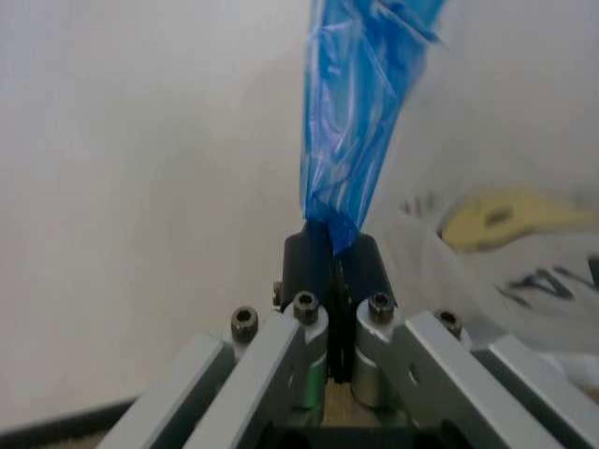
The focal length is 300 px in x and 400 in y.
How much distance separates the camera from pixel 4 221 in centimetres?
36.1

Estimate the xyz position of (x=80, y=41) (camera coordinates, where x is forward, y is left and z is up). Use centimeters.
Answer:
(27.9, 20.5, 13.1)

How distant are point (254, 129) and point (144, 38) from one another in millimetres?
122

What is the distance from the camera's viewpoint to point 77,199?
35.5 cm

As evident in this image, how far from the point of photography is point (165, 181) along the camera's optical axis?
1.165 feet

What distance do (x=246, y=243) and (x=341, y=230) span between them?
29.8cm

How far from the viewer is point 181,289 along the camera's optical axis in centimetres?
43.8

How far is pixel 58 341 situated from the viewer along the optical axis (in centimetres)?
46.9

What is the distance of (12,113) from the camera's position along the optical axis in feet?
0.996

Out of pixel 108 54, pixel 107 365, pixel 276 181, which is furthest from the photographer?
pixel 107 365

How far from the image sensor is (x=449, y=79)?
327mm

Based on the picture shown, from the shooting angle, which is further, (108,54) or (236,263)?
(236,263)

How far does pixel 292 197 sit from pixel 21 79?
288mm

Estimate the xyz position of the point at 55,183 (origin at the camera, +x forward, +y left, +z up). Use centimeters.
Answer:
(34.4, 28.1, 3.9)

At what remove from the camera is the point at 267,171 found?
36.1cm

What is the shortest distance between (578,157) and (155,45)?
51.6cm

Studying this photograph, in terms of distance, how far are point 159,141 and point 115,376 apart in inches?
14.47

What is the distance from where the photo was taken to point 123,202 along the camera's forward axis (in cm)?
36.3

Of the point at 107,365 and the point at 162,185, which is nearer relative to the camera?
the point at 162,185

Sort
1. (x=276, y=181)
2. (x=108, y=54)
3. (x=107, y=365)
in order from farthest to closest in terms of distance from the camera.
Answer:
(x=107, y=365), (x=276, y=181), (x=108, y=54)

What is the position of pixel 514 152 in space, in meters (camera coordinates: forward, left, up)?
(0.378, -0.271, 0.071)

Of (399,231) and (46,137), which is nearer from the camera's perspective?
(46,137)

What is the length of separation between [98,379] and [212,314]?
243 millimetres
